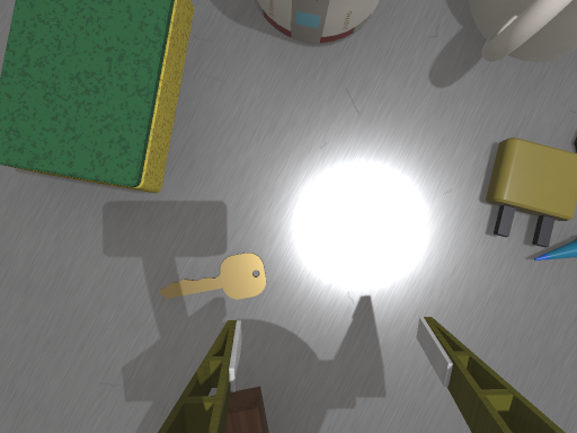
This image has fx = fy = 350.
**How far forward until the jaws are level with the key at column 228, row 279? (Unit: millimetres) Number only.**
52

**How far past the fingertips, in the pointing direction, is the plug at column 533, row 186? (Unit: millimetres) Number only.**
57

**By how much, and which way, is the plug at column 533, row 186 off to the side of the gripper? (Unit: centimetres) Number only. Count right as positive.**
+11.3

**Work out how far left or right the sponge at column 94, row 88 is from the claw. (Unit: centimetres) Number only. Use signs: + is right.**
-10.3

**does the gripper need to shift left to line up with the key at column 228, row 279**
yes

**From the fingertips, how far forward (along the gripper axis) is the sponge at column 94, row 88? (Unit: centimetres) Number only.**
5.7

